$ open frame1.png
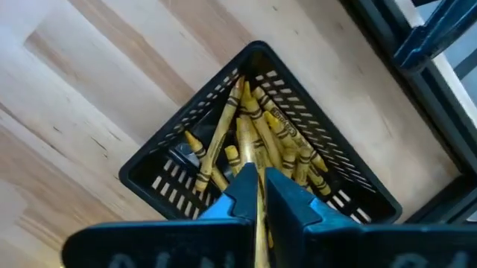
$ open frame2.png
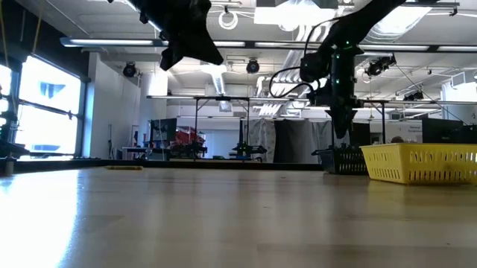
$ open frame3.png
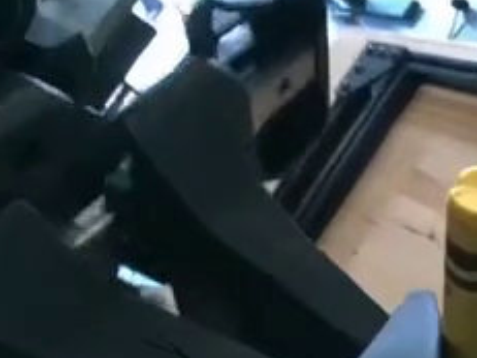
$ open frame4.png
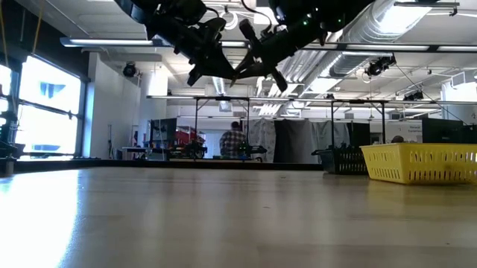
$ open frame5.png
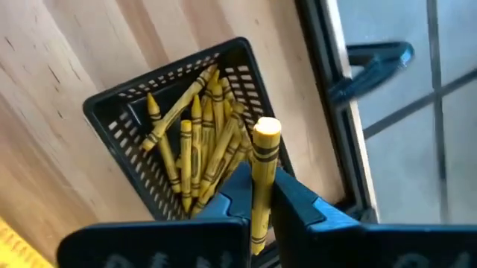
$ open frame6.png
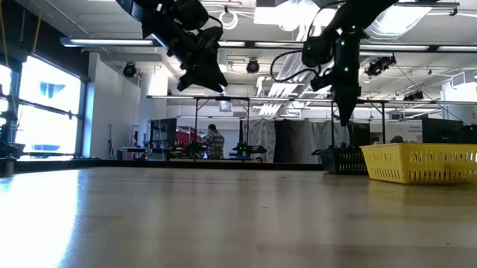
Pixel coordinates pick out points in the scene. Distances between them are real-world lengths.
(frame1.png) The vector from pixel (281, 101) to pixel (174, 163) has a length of 3.6 inches.
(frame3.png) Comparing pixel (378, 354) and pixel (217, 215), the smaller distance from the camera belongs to pixel (378, 354).
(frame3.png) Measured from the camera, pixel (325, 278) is 4.6 inches away.
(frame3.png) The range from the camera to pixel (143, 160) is 5.0 inches.
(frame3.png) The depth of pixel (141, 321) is 4.4 inches.
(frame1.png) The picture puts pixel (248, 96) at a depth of 6.8 inches.
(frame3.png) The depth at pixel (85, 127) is 5.6 inches.
